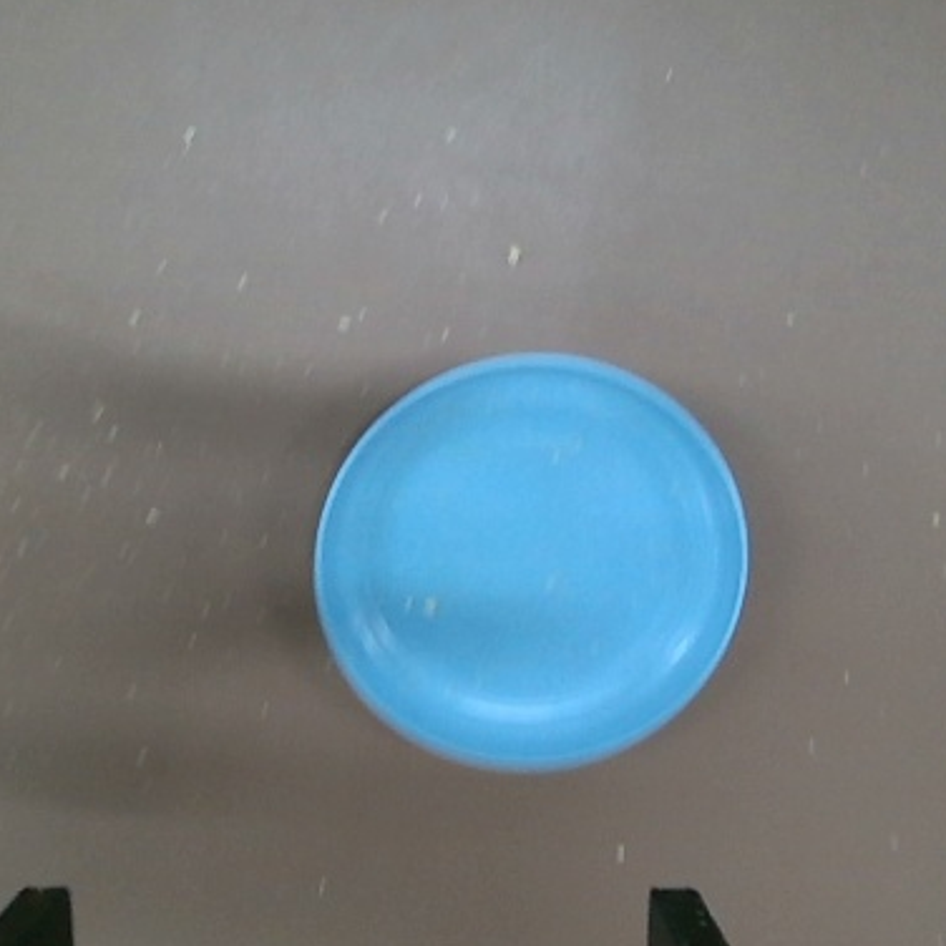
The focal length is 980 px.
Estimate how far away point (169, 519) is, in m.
0.464
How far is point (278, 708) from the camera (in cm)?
49.3
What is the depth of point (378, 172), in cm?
42.3
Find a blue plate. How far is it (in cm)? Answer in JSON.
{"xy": [532, 534], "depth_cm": 46.2}
